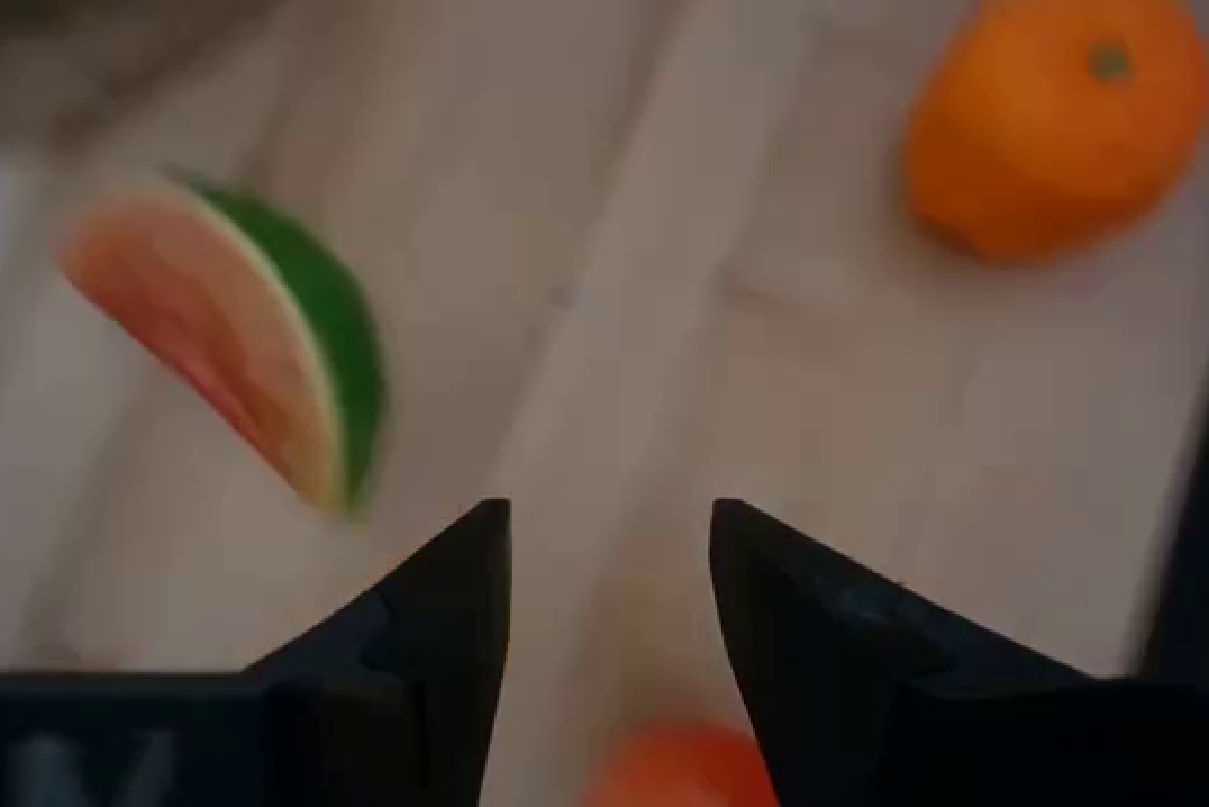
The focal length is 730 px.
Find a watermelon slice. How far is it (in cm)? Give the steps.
Pixel: (234, 336)
Endpoints: (124, 196), (378, 431)
Apparent size = √((378 − 124)² + (431 − 196)²) = 346 px
True size ≈ 11.4 cm
Depth = focal length × true size ÷ apparent size = 730 × 11.4 ÷ 346 = 24.1 cm
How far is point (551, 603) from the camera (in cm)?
23.8
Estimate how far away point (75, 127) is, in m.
0.29
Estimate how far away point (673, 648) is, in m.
0.23
